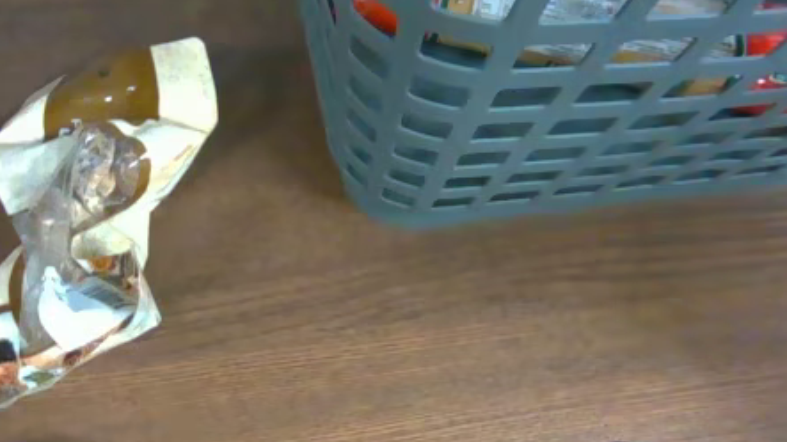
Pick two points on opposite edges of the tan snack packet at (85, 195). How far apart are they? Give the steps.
Actual span ~ 19.5 cm
Edge pixels: (25, 395), (129, 53)
Span in pixels = sqrt((129 - 25)**2 + (395 - 53)**2) = 357 px
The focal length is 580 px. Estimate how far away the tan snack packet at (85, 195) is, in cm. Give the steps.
Depth = focal length * actual span / span in pixels = 580 * 19.5 / 357 = 31.7 cm
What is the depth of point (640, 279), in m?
0.347
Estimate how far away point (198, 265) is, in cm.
33.5
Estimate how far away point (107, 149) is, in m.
0.298
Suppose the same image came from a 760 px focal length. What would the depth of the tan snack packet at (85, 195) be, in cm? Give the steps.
Depth = focal length * actual span / span in pixels = 760 * 19.5 / 357 = 41.5 cm
